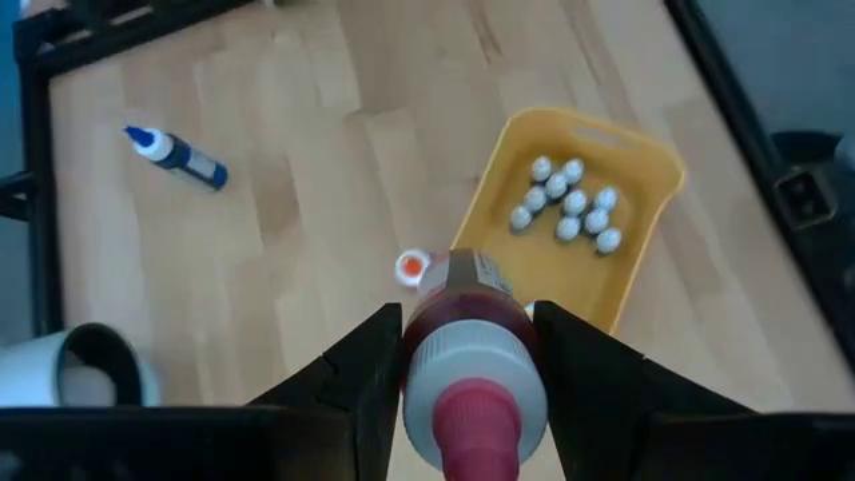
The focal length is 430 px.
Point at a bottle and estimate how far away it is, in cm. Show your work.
Pixel: (158, 146)
Edges: (125, 133), (227, 177)
Span in pixels = sqrt((227 - 125)**2 + (177 - 133)**2) = 111 px
True span ~ 10.8 cm
Depth = focal length * true span / span in pixels = 430 * 10.8 / 111 = 41.8 cm
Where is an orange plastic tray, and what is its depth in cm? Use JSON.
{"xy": [559, 273], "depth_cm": 40.4}
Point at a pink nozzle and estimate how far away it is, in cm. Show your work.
Pixel: (476, 412)
Edges: (433, 429), (520, 429)
Span in pixels = 520 - 433 = 87 px
True span ~ 1.5 cm
Depth = focal length * true span / span in pixels = 430 * 1.5 / 87 = 7.4 cm
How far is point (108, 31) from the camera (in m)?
0.54
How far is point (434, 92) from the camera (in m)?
0.47
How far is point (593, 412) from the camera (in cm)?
7.1
